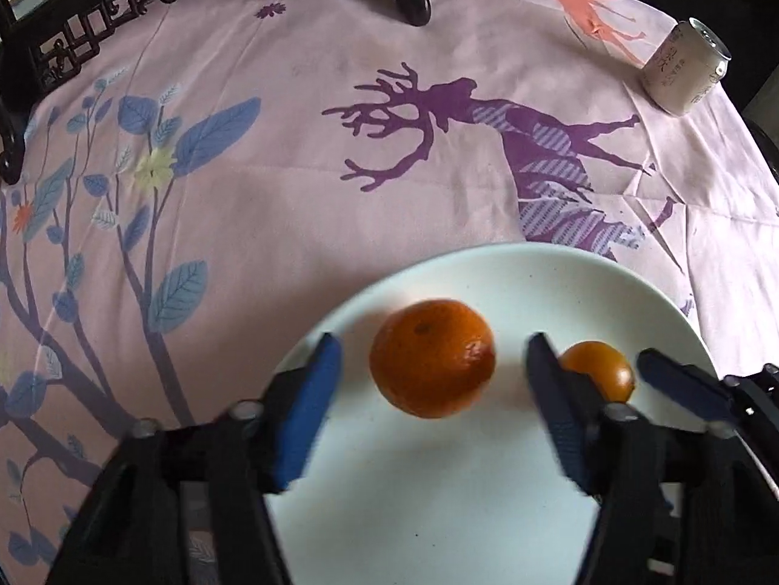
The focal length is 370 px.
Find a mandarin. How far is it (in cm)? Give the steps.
Pixel: (432, 366)
Edges: (374, 383), (493, 334)
Span in the image = sqrt((493 - 374)**2 + (383 - 334)**2) = 129 px
Physical span ~ 4.5 cm
Distance from the camera = focal length * physical span / span in the image = 370 * 4.5 / 129 = 12.9 cm
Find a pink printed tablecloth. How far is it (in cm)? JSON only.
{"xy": [287, 161], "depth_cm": 18.8}
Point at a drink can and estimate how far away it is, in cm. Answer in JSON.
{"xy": [685, 67], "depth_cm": 24.8}
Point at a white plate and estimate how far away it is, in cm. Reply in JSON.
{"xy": [450, 537], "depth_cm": 12.8}
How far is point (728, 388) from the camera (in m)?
0.109
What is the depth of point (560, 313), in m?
0.171
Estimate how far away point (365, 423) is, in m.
0.141
